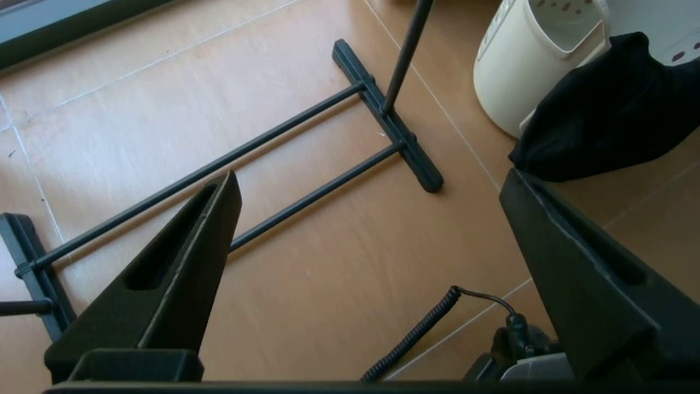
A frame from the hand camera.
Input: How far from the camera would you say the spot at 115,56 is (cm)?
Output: 81.0 centimetres
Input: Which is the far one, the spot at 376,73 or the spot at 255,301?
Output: the spot at 376,73
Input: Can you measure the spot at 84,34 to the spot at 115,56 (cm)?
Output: 8.8 centimetres
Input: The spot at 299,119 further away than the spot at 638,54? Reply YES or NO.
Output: YES
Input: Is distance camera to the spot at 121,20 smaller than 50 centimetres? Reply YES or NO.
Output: NO
